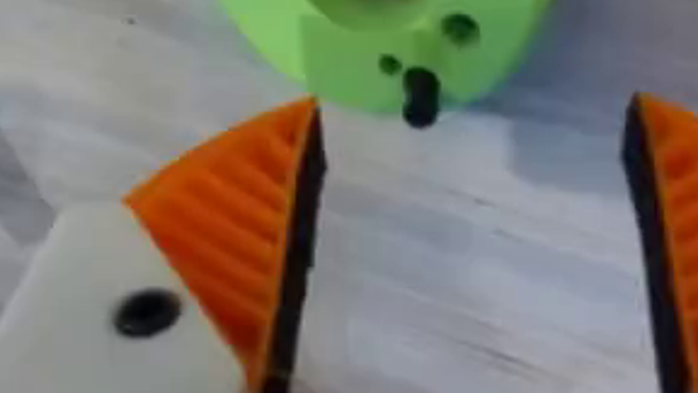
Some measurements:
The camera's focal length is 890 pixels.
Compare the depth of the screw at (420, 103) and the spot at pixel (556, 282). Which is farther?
The spot at pixel (556, 282).
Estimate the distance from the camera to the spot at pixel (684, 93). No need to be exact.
215 millimeters.
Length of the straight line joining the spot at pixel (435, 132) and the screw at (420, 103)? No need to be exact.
43 millimeters.
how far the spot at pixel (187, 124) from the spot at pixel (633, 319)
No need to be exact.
151 millimeters.
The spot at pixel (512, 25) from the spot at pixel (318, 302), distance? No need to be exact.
146 millimeters.
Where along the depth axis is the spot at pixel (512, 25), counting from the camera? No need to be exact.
199 millimeters.
